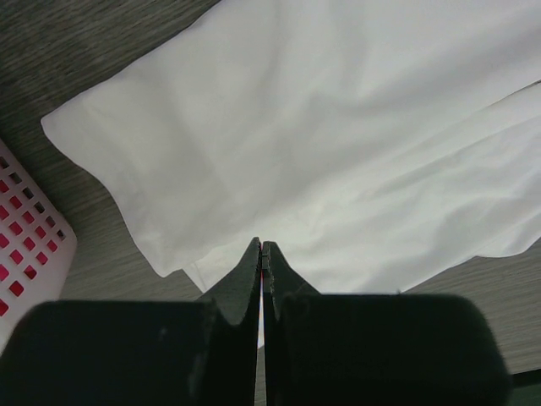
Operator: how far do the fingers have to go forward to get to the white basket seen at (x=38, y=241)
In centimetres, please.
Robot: About 2 centimetres along the axis.
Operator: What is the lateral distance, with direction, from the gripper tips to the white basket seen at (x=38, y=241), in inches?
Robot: Close to 5 inches to the left.
